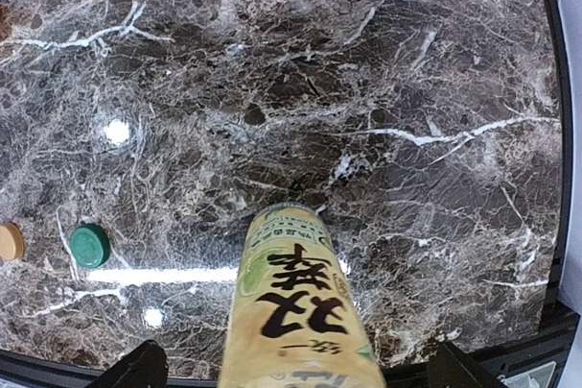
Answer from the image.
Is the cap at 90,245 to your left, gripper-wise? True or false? True
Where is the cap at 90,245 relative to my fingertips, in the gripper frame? 18.1 centimeters to the left, then 5.6 centimeters down, then 14.1 centimeters forward
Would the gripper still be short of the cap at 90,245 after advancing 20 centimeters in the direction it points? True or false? False
